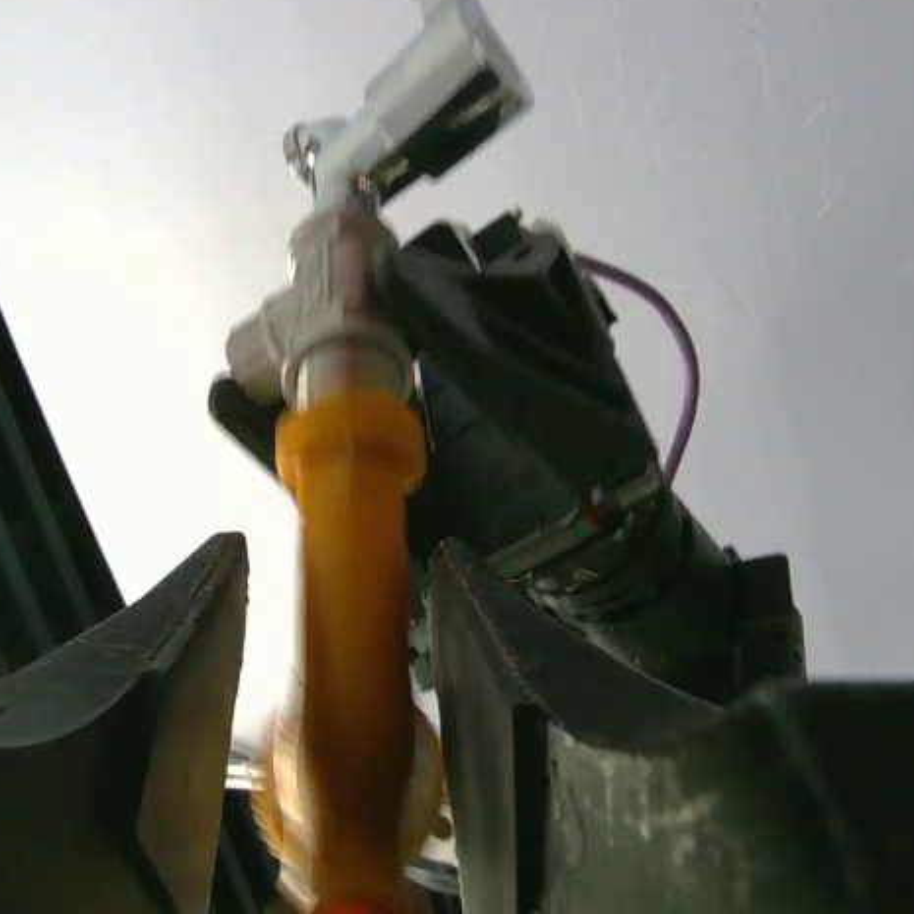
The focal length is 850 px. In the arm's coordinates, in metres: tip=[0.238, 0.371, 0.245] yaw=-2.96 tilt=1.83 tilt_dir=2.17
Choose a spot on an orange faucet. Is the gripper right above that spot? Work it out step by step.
Orange faucet: pixel (354, 482)
Where the gripper would land: (399, 551)
Offset right in the picture ≈ -0.007 m
Offset up in the picture ≈ -0.011 m (as if seen from straight overhead; perspective puts the point's pixel above the landing spot)
Picture right, in the arm's axes = (cos(yaw), sin(yaw)) = (cos(-2.96), sin(-2.96)) = (-0.984, -0.181)
Picture up, in the arm's axes = (-sin(yaw), cos(yaw)) = (0.181, -0.984)
Move = offset right × picture right + offset up × picture up = -0.007 × (-0.984, -0.181) + (-0.011) × (0.181, -0.984) = (0.005, 0.012) m
New position = tip + move = (0.238, 0.371) + (0.005, 0.012) = (0.243, 0.383) m
Distance to move = √(0.005² + 0.012²) = 0.013 m
Lined up (within 0.02 m)? 0.013 < 0.02, so yes
